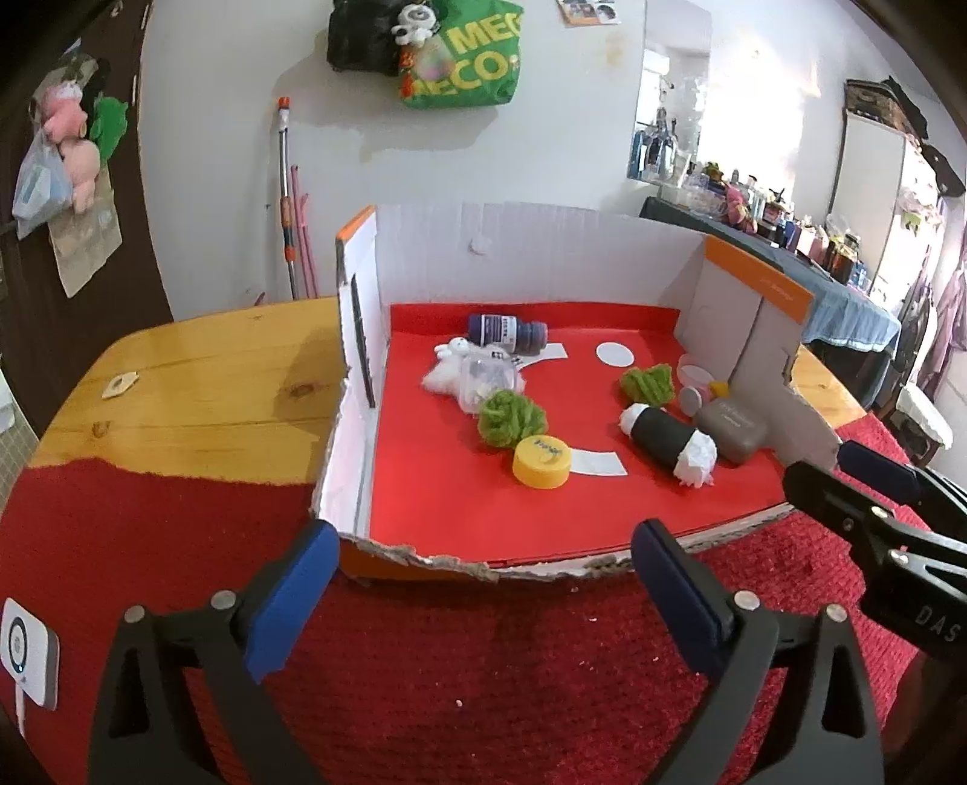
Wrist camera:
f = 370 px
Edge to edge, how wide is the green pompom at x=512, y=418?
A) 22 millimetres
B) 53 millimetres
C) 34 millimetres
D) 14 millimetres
C)
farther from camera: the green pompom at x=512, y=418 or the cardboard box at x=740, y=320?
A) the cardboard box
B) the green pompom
A)
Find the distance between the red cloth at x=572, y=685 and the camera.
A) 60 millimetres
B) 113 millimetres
B)
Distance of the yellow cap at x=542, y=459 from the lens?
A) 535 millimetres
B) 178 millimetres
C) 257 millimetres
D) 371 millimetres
B)
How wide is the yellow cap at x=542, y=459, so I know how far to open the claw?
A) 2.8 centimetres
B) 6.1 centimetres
A)
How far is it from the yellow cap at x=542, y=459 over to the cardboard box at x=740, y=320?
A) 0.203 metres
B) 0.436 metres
A)
